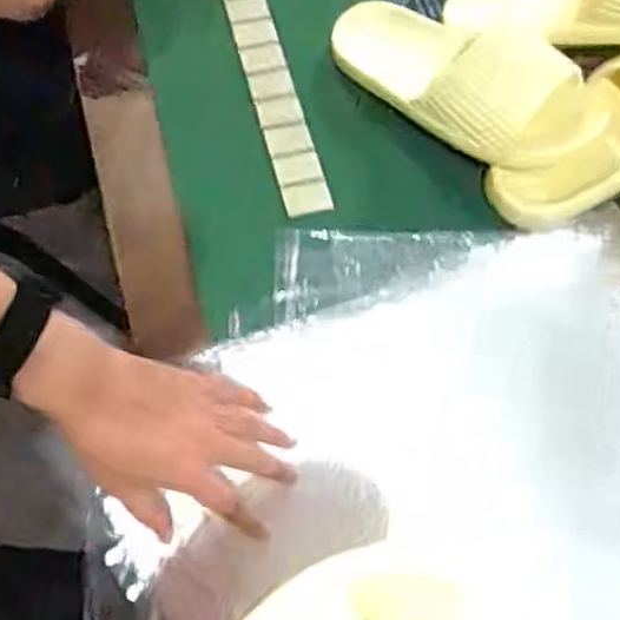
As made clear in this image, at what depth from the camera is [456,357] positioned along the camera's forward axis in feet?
1.730

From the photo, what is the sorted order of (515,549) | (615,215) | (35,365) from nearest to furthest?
(35,365) → (515,549) → (615,215)

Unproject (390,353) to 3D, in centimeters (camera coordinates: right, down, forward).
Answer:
(5.6, 3.0, 53.2)

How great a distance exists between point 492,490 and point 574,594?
8.3cm

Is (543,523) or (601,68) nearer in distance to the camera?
(543,523)

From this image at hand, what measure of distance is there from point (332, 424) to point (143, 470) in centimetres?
14.3

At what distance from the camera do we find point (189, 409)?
453mm

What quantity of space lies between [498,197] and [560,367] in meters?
0.153

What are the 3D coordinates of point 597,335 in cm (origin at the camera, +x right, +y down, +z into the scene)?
(19.6, 1.8, 52.7)

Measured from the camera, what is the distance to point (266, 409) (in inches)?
20.26

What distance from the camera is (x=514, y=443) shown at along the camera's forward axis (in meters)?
0.520

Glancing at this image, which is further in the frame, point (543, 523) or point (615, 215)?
point (615, 215)

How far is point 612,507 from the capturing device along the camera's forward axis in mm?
508

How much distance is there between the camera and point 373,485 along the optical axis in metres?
0.514

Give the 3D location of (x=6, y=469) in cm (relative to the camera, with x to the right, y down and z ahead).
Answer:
(-48.6, 25.6, 121.8)

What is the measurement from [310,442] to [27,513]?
2.833 feet

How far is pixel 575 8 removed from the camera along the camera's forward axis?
2.122 feet

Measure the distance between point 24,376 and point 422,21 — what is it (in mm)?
461

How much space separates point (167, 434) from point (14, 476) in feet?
2.950

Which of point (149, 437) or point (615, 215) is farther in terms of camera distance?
point (615, 215)

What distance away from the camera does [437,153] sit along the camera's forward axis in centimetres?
65.1

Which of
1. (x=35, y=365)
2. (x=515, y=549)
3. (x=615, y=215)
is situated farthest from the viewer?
(x=615, y=215)

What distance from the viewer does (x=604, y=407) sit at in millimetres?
518
